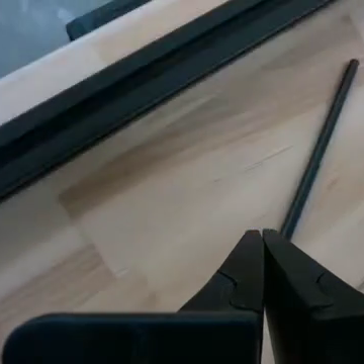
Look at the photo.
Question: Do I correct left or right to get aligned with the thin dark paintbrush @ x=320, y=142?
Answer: Right, as far as I can tell.

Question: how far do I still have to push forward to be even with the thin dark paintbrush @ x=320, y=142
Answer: I'd say 6.9 centimetres.

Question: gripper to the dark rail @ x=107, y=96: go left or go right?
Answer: Left, that's it.

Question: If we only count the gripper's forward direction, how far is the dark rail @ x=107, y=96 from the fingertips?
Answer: Around 3.3 centimetres to go.

